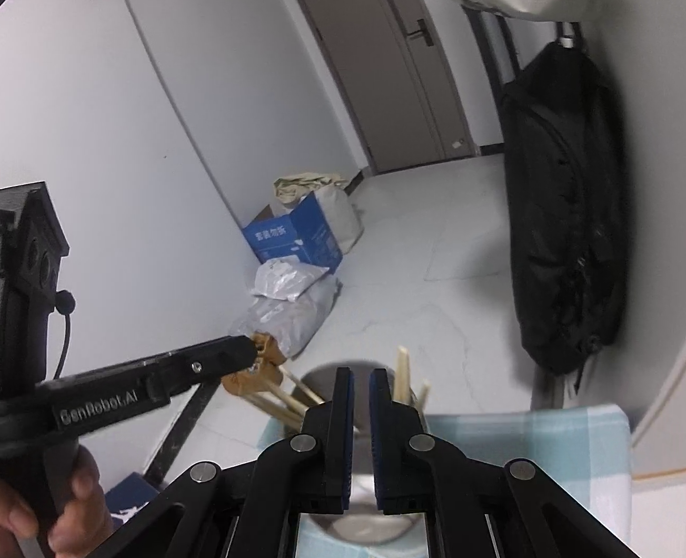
the spot at pixel (x=527, y=402) or the spot at pixel (x=469, y=40) in front:
the spot at pixel (x=527, y=402)
camera range to the spot at pixel (x=186, y=52):
112 cm
viewer distance to the spot at pixel (x=624, y=424):
21 cm
which farther the spot at pixel (x=245, y=44) vs the spot at pixel (x=318, y=158):
the spot at pixel (x=318, y=158)
the spot at pixel (x=427, y=142) distance to camera:
225 cm
distance between the spot at pixel (x=469, y=40) and the spot at pixel (x=427, y=142):
87 cm
